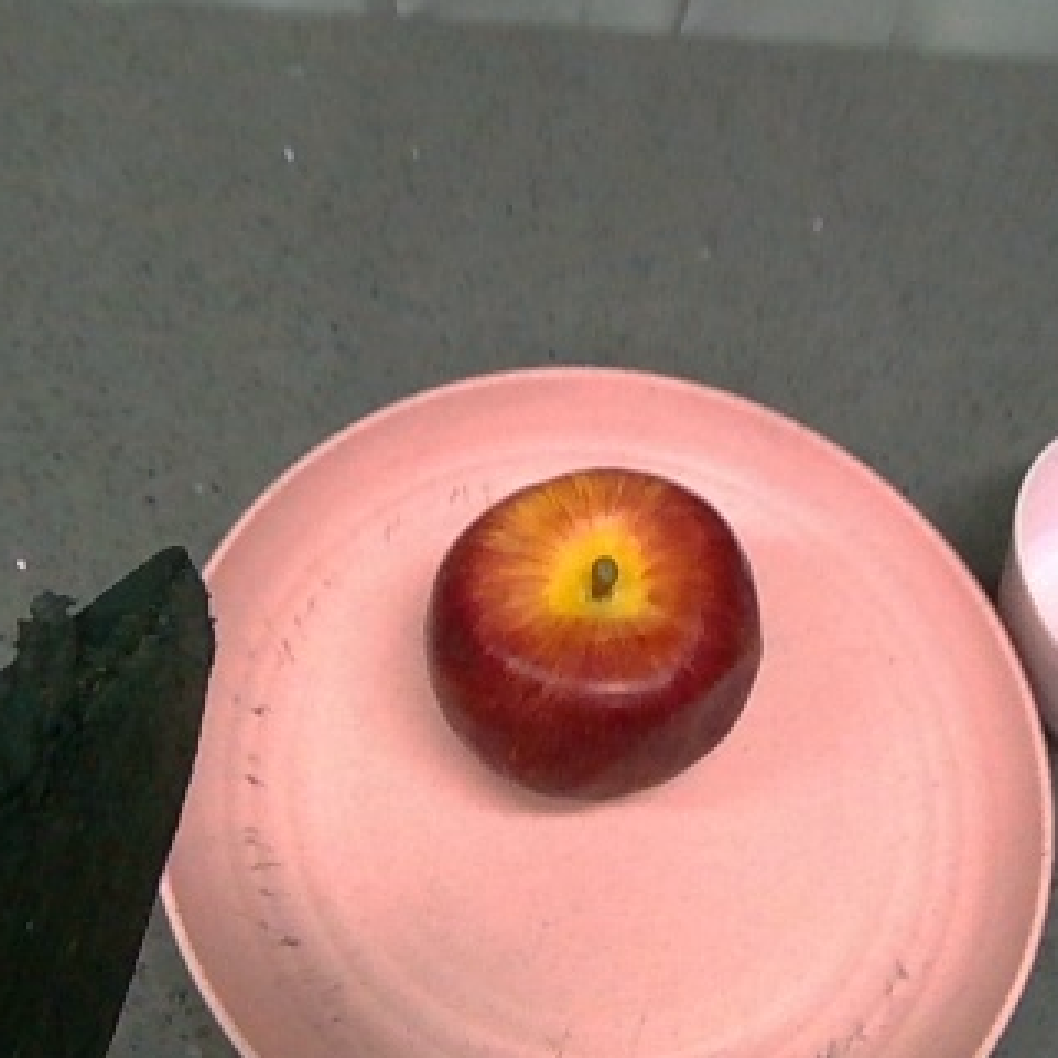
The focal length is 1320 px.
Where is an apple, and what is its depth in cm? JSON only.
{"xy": [593, 610], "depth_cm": 29.5}
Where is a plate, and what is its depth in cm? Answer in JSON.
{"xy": [781, 934], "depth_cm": 32.2}
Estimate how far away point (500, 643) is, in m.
0.293
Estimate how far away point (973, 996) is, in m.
0.306
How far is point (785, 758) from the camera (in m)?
0.353
